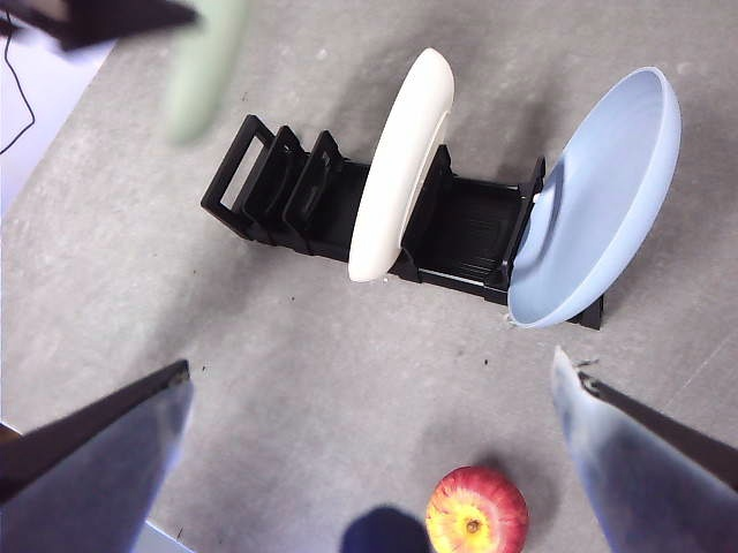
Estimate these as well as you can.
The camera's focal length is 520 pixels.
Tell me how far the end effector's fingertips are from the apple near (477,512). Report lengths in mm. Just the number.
70

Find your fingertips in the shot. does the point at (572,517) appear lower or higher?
lower

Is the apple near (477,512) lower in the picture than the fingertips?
yes

